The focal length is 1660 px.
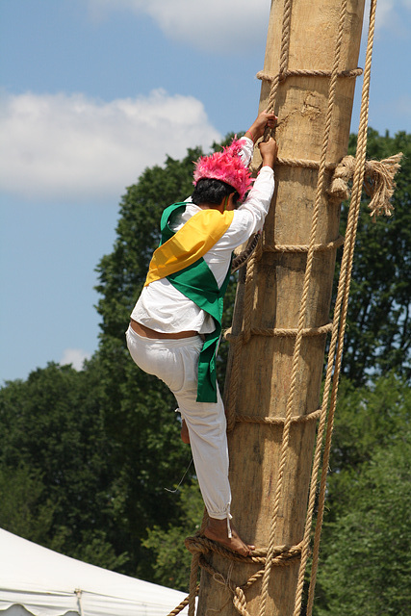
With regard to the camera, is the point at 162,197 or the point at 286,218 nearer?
the point at 286,218

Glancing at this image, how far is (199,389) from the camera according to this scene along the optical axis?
6.75 m

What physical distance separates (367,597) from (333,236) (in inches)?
1025

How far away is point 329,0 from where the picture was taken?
23.7ft

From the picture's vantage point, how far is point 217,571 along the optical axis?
7109 mm

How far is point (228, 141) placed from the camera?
142 feet

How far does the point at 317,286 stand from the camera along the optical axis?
23.8ft

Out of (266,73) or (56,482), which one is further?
(56,482)

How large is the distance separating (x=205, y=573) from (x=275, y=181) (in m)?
1.74

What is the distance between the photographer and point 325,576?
3597 centimetres

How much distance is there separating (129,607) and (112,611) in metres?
0.19

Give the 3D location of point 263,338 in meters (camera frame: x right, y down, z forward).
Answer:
(0.25, 0.13, 7.17)

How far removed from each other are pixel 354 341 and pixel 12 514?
1784 centimetres

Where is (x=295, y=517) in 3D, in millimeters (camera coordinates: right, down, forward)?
(382, 894, 7109)

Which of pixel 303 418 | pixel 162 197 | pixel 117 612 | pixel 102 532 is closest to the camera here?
pixel 303 418

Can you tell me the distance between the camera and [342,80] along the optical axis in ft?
24.0

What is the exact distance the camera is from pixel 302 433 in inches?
283

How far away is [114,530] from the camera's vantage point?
6262 centimetres

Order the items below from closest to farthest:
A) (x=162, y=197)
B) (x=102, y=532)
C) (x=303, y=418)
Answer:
(x=303, y=418) < (x=162, y=197) < (x=102, y=532)

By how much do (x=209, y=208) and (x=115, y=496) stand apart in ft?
166

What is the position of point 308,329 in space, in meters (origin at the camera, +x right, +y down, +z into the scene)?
(0.44, 0.09, 7.13)

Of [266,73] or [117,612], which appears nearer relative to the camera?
[266,73]

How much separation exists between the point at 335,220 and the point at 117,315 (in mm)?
36881
